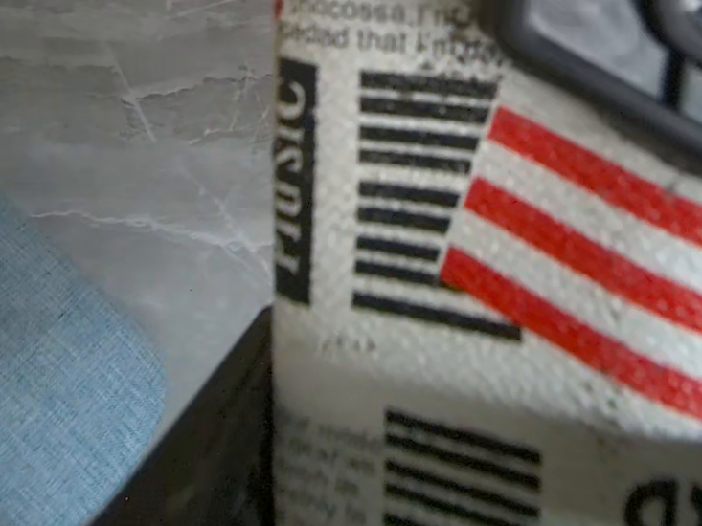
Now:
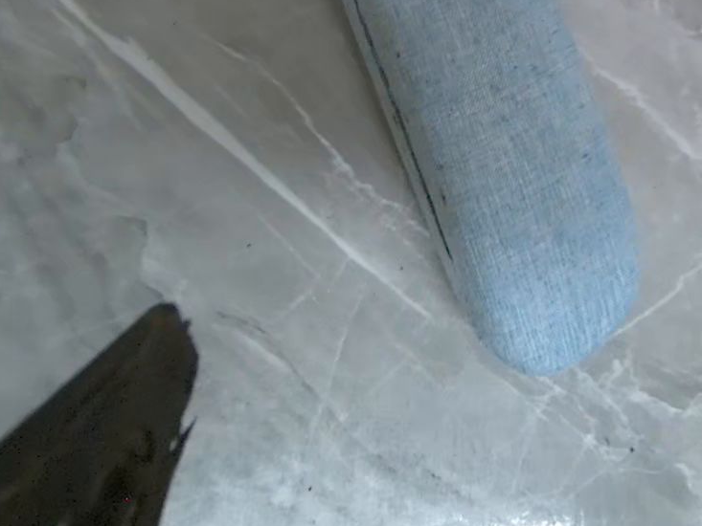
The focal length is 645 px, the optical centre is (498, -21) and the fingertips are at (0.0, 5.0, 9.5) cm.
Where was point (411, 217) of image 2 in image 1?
out of view
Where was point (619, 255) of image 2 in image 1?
[129, 377]
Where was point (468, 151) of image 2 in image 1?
out of view
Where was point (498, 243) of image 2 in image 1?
out of view
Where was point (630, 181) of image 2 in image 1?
[155, 300]
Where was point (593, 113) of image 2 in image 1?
[63, 273]
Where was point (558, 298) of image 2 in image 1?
[65, 453]
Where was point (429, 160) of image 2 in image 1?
out of view
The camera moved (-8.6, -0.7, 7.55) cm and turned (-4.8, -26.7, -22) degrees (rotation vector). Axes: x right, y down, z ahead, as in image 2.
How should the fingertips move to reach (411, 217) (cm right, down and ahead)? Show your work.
Same point in image 1: out of view, so can't triangulate
Depth by eye ≈ 21.0 cm
Right of the camera ≈ -2.8 cm
Down from the camera ≈ 7.3 cm
From the fingertips = (right, down, depth) - fingertips = (-2.8, 7.3, 21.0) - (0.0, 5.0, 9.5) = (-2.8, 2.3, 11.5) cm
Is that point where the fingertips would close? no
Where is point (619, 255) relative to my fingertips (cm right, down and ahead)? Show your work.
Same point in image 1: (129, 377)
Lens distortion: small
Corrected for the turn = (129, 377) rotated by (4.8, 26.7, 22) degrees = (379, 168)
Disparity in x = 379 - 619 = -240 px
Pixels from centre = 379 - 498 = -119 px
Depth = (focal length · move right - pixels from centre · move ahead) / disparity = (645 · (-8.6) - (-119) · 7.55) / (-240) = (-5547 - (-898.45)) / (-240) = -4648.55 / (-240) = 19.4 cm
Right of the camera ≈ 3.6 cm
Down from the camera ≈ 7.8 cm
From the fingertips = (right, down, depth) - fingertips = (3.6, 7.8, 19.4) - (0.0, 5.0, 9.5) = (3.6, 2.8, 9.9) cm
Is that point where the fingertips would close? no
